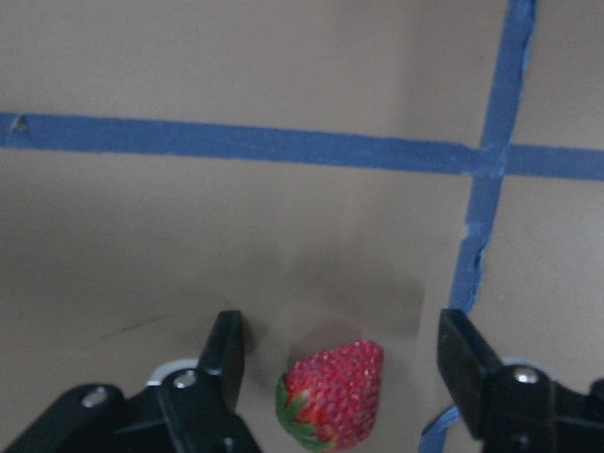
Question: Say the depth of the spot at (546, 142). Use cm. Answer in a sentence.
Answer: Along the camera's viewing axis, the spot at (546, 142) is 14 cm out.

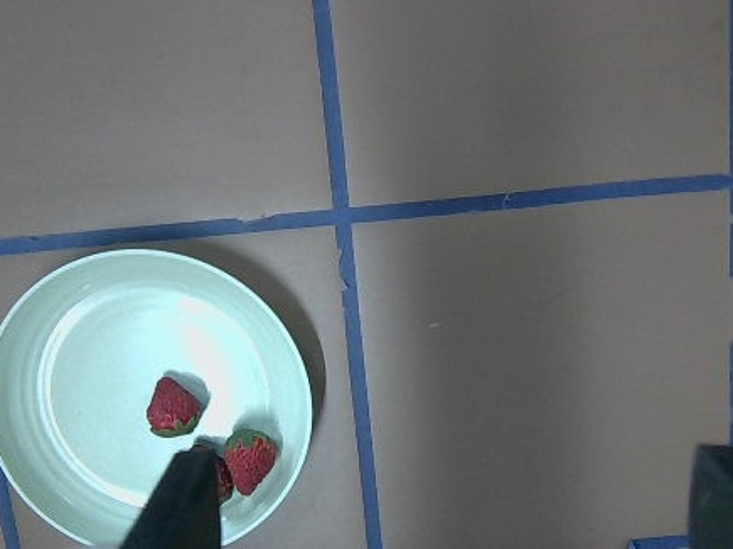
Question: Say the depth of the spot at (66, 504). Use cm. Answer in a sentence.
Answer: Along the camera's viewing axis, the spot at (66, 504) is 50 cm out.

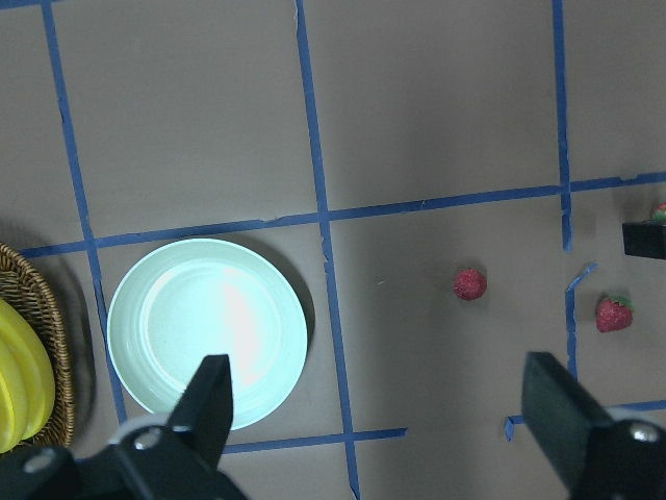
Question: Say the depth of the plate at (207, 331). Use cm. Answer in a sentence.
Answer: Along the camera's viewing axis, the plate at (207, 331) is 50 cm out.

